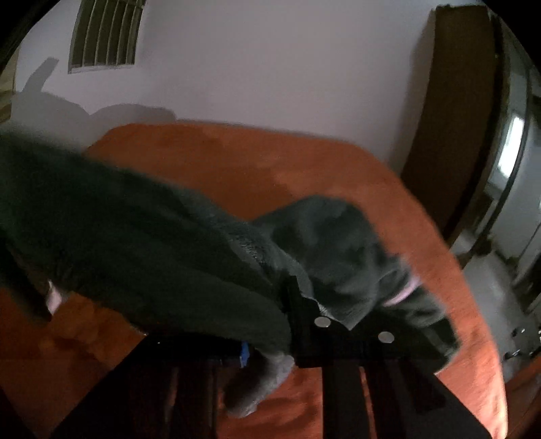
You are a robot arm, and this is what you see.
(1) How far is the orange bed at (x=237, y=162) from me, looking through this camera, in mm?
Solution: 595 mm.
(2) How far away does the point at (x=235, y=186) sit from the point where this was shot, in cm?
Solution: 48.4 cm.
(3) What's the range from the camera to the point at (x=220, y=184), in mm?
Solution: 485 mm.
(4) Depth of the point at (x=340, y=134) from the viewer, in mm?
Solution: 1160 mm.
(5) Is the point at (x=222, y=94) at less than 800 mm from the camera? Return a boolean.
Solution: False
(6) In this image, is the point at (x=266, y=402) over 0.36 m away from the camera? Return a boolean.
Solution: False
